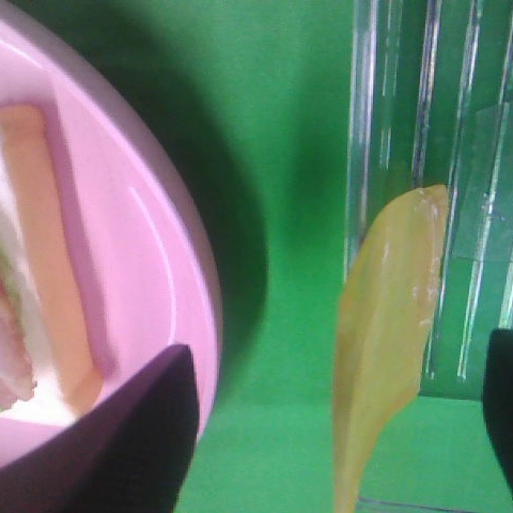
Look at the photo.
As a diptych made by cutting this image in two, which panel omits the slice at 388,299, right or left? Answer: left
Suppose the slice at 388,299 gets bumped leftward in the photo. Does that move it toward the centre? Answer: yes
